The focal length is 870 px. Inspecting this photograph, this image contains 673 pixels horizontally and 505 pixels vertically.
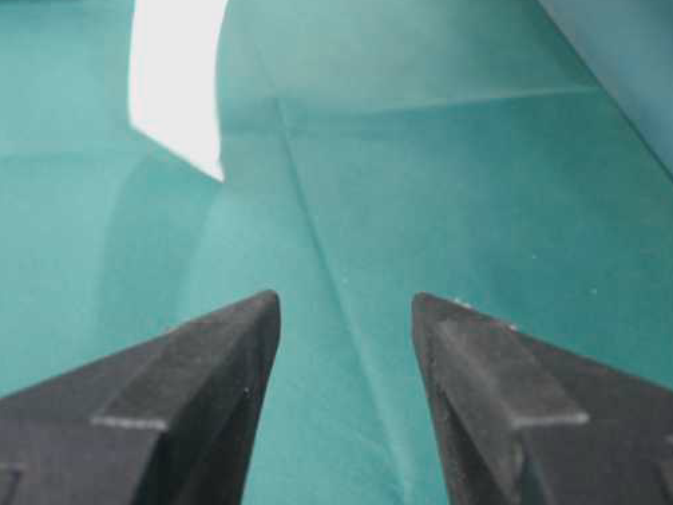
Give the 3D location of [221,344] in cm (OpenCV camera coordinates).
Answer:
(-1.4, 1.2, 10.9)

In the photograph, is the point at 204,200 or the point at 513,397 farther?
the point at 204,200

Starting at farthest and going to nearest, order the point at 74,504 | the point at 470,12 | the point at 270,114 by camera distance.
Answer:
the point at 470,12
the point at 270,114
the point at 74,504

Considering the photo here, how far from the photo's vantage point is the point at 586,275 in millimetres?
430

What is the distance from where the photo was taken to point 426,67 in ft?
1.866

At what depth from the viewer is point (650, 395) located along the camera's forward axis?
87 mm

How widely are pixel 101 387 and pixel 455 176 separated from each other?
0.408 metres

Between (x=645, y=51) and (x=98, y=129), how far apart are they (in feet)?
1.098

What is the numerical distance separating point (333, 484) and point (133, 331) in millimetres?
116

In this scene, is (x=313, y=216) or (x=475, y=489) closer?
(x=475, y=489)

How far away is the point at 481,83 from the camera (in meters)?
0.559

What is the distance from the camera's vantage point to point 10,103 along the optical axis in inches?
19.90

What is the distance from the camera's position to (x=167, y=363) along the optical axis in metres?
0.099

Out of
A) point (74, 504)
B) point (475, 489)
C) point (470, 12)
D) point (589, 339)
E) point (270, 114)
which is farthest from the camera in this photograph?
point (470, 12)

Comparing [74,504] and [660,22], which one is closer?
[74,504]

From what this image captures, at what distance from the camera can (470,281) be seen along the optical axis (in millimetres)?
421

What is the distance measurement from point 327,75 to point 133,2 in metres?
0.156

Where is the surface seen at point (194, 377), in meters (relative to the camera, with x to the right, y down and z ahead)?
(-0.016, 0.014, 0.095)

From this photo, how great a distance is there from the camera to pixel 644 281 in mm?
430

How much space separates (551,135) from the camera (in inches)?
20.48

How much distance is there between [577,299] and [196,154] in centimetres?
21.8

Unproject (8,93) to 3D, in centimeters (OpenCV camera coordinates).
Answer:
(-19.1, -9.3, 51.3)

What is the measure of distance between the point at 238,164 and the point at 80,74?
130mm
